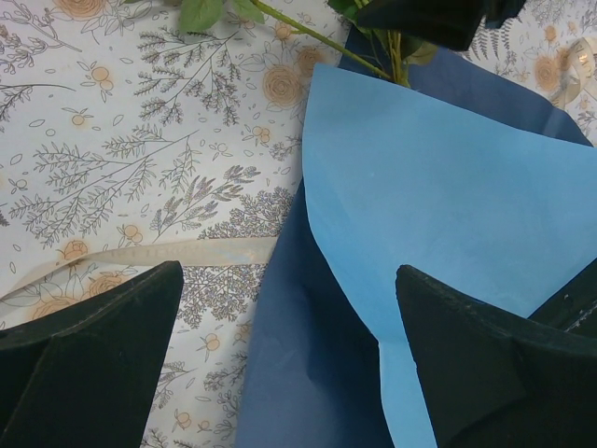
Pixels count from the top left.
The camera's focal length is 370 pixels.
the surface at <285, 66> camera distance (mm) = 351
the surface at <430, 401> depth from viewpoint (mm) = 113
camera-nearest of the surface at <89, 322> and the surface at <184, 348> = surface at <89, 322>
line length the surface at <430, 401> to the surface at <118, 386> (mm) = 92
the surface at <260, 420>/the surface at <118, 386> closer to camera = surface at <118, 386>
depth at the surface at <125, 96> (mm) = 303
